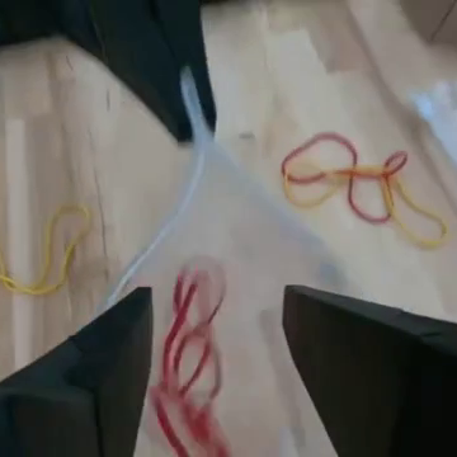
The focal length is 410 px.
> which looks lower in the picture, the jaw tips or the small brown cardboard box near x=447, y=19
the jaw tips
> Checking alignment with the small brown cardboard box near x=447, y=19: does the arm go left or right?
right
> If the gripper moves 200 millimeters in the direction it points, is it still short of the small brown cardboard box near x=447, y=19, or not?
yes
